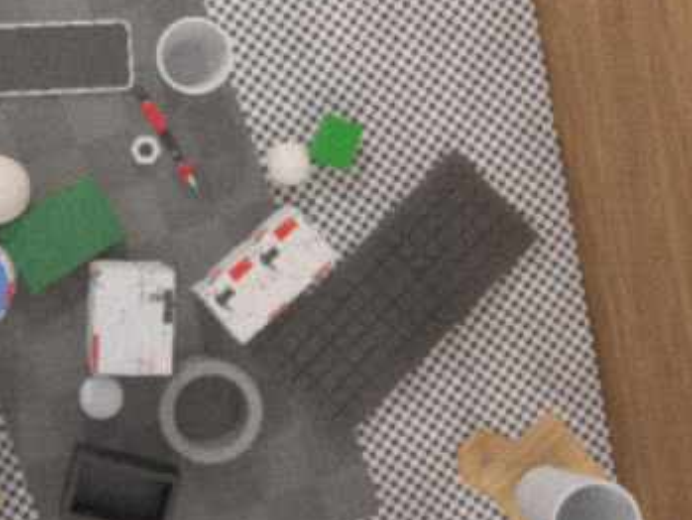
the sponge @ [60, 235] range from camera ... 4.1 feet
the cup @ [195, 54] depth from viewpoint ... 4.3 feet
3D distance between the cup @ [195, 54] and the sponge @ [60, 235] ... 0.8 feet
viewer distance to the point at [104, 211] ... 4.2 feet
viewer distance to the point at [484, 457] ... 4.6 feet
